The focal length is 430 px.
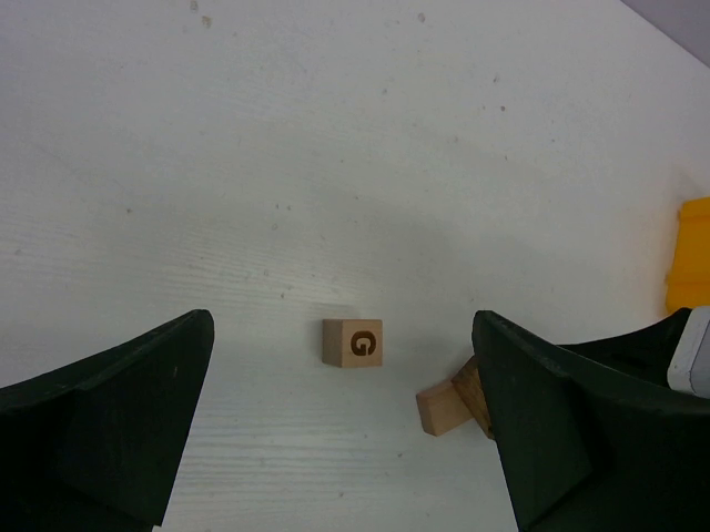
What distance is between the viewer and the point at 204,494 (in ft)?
0.81

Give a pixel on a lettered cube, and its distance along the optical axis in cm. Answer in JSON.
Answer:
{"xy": [353, 341], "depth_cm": 27.2}

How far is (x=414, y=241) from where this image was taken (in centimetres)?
33.6

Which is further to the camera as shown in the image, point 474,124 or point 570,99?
point 570,99

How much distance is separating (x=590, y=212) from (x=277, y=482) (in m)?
0.40

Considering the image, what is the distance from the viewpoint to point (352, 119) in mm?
317

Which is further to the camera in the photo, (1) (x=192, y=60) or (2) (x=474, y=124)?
(2) (x=474, y=124)

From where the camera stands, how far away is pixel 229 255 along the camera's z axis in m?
0.27

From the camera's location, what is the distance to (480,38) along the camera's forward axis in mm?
392

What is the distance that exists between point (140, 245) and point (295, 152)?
11.6cm

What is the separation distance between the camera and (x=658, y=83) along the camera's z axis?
54.2 centimetres

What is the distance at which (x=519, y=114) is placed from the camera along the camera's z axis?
40.9 cm

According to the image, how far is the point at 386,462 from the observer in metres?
0.31

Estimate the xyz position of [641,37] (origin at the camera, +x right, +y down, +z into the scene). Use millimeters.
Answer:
(348, -289, 531)

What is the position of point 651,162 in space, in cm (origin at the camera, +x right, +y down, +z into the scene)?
(35.2, -13.0, 52.0)

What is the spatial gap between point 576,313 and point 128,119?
16.21 inches

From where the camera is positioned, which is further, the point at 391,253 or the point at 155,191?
the point at 391,253

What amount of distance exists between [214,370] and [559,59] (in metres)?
0.45
